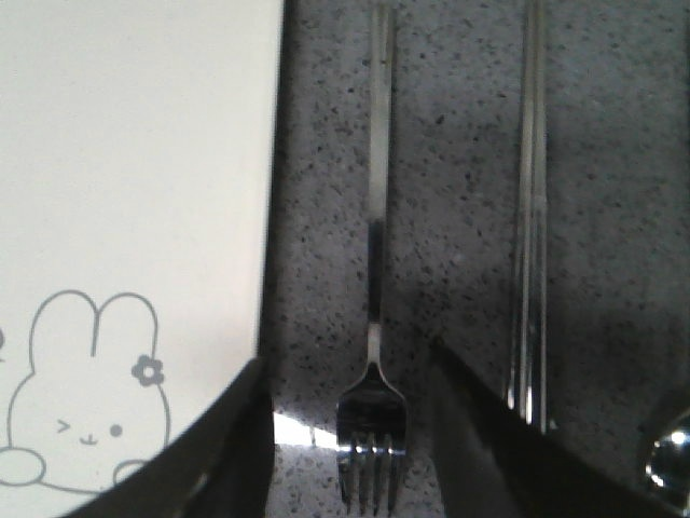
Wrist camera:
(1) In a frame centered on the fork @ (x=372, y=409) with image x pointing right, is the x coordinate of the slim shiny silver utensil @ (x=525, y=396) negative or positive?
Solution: positive
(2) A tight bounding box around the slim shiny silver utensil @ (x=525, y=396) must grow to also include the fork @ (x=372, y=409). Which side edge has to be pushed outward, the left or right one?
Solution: left
